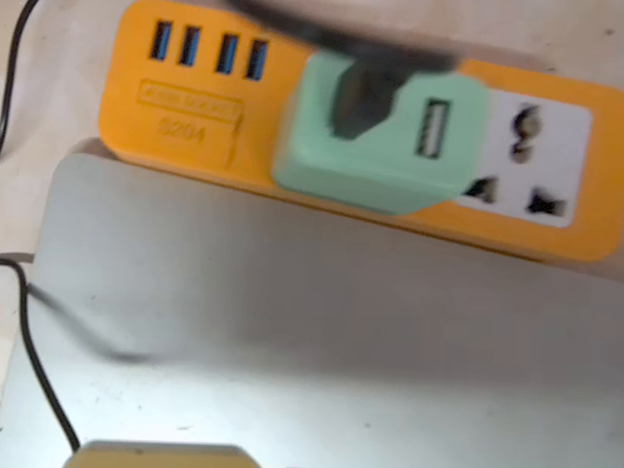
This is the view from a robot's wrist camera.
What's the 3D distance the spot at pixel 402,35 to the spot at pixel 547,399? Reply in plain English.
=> Taking depth into account, the spot at pixel 402,35 and the spot at pixel 547,399 are 12.5 cm apart.
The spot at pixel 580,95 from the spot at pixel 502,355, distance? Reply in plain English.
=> Taking depth into account, the spot at pixel 580,95 and the spot at pixel 502,355 are 7.8 cm apart.
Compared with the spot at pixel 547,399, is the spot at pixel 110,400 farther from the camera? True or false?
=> False.
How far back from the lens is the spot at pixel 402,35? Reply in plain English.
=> The spot at pixel 402,35 has a depth from the camera of 21.0 cm.
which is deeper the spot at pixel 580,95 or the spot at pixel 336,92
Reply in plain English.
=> Of the spot at pixel 580,95 and the spot at pixel 336,92, the one farther from the camera is the spot at pixel 580,95.
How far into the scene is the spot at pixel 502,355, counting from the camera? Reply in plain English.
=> The camera is separated from the spot at pixel 502,355 by 19.2 cm.
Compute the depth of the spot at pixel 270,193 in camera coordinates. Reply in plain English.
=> In this image, the depth of the spot at pixel 270,193 is roughly 17.3 cm.
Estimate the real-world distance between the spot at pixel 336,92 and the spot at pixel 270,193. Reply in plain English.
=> The distance of the spot at pixel 336,92 from the spot at pixel 270,193 is about 5.9 cm.
